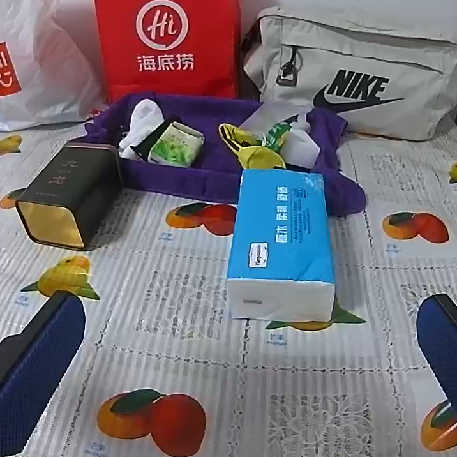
[request] If the image is read out row by row starting from the top, is the blue tissue pack reached before the green packet at (177, 150)?
[reply] no
[request] If the blue tissue pack and the green packet at (177, 150) swapped places, would the blue tissue pack look bigger to the camera afterward?
[reply] no
[request] Ranking the objects by how close they appear to the image's bottom edge, closest first, does the blue tissue pack rank above the green packet at (177, 150)?
[reply] yes
[request] For an arm entering from the right edge of the camera's view, which of the blue tissue pack or the green packet at (177, 150) is first in line?
[reply] the blue tissue pack
[request] If the green packet at (177, 150) were packed so it is in the same image column as the blue tissue pack, would that mean pushing it left?
[reply] no
[request] Would the blue tissue pack take up more of the picture if it were relocated to the green packet at (177, 150)'s position?
[reply] no
